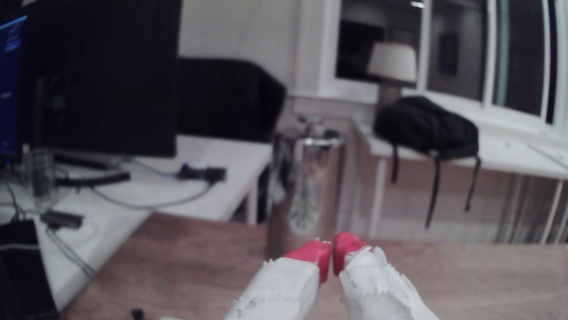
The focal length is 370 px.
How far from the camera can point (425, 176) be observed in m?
1.680

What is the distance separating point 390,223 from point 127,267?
1524 millimetres

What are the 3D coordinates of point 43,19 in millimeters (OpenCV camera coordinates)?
(-595, -347, 556)

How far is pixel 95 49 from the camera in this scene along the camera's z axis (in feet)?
1.939

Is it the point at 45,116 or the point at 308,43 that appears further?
the point at 308,43

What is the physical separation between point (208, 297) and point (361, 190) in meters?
1.282

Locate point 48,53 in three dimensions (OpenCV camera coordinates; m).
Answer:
(-0.559, -0.255, 0.581)

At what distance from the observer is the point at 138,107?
2.076 feet

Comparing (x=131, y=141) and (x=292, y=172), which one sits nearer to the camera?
(x=292, y=172)

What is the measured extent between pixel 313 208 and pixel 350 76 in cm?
133.2

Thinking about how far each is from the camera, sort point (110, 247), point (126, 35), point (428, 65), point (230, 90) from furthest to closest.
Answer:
1. point (428, 65)
2. point (230, 90)
3. point (126, 35)
4. point (110, 247)

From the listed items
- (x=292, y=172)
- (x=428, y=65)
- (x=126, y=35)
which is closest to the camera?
(x=292, y=172)

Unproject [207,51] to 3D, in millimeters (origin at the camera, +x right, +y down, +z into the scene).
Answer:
(-427, -548, 1603)

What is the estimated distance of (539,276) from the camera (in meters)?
0.435

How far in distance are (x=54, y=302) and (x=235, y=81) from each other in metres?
1.169

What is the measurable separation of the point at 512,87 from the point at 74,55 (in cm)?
185.8

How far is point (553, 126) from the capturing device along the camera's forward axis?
5.075 ft

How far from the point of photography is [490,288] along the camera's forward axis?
42.1cm

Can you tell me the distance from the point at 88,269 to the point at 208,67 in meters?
1.097

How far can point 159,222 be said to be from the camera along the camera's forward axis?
0.520 m

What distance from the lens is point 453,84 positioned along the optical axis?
1.605m

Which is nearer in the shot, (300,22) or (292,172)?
(292,172)

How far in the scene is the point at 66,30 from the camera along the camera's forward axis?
0.571 m
